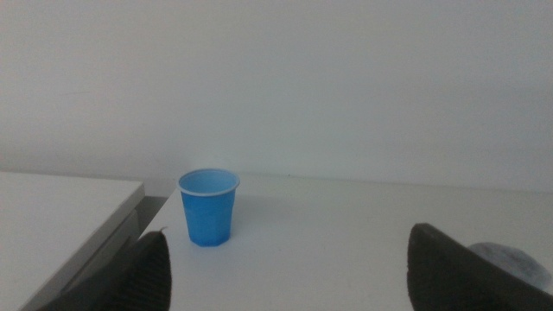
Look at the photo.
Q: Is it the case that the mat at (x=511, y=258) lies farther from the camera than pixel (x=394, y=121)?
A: nope
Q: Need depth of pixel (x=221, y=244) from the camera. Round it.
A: 47 centimeters
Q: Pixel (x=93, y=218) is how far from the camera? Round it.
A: 52 centimeters
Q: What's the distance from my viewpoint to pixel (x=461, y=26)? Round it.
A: 55 centimeters
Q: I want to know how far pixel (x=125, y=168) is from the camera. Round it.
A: 69 centimeters
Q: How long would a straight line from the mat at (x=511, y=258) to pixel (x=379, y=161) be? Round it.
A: 25 centimeters
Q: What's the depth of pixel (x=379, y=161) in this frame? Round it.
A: 64 centimeters
